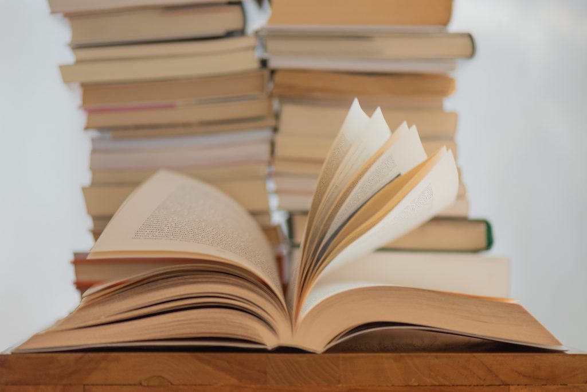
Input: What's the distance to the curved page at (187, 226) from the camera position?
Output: About 373 mm
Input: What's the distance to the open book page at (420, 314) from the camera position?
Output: About 350 mm
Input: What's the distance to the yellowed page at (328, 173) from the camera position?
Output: About 380 mm
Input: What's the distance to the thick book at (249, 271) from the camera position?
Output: About 356 mm
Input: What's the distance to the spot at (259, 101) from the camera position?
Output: About 487 mm
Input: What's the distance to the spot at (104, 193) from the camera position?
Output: About 487 mm
